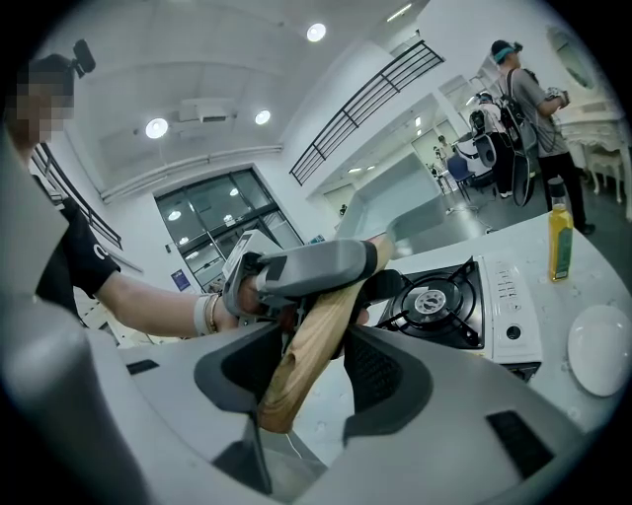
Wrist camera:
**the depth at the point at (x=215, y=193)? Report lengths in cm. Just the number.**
424

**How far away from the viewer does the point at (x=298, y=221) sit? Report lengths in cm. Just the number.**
534

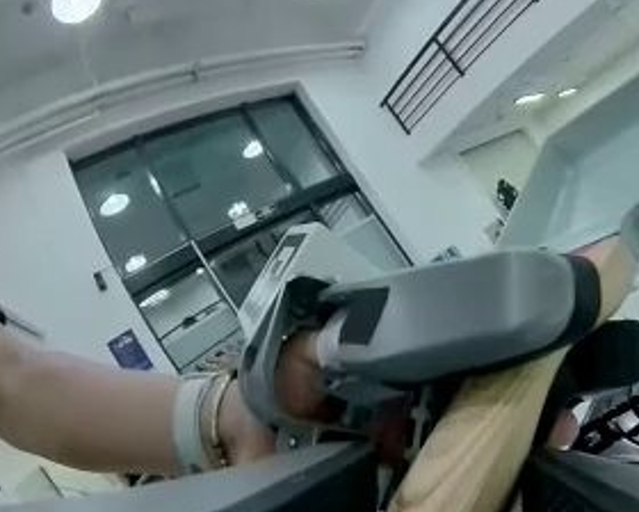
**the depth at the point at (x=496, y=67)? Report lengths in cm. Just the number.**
394

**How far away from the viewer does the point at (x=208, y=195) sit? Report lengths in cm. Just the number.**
496

